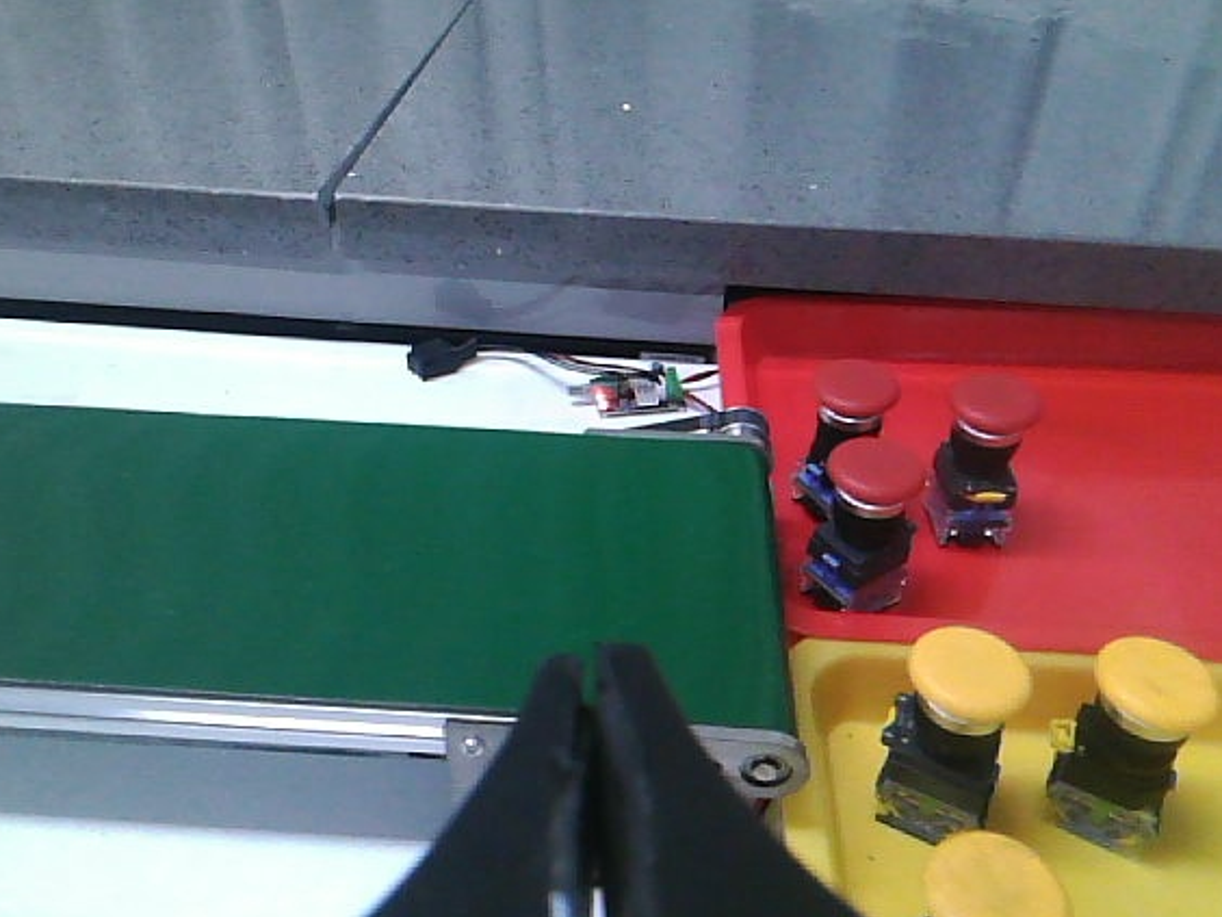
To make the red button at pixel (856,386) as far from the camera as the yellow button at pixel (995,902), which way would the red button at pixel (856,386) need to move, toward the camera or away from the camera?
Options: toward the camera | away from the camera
toward the camera
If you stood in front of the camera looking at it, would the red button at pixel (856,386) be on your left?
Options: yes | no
yes
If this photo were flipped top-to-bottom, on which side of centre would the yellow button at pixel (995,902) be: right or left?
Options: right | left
right
